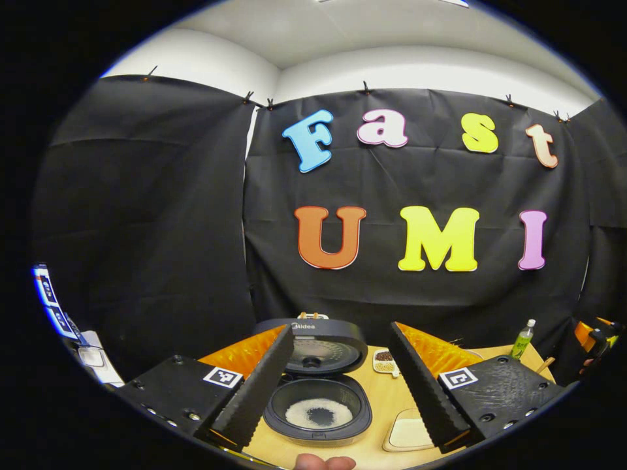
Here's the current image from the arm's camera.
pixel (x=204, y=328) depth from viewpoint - 75.5 centimeters.
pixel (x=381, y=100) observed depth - 74.6 centimeters.
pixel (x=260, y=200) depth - 96.7 centimeters.
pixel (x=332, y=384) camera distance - 36.0 centimeters.
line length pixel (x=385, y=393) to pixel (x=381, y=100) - 128.2 centimeters.
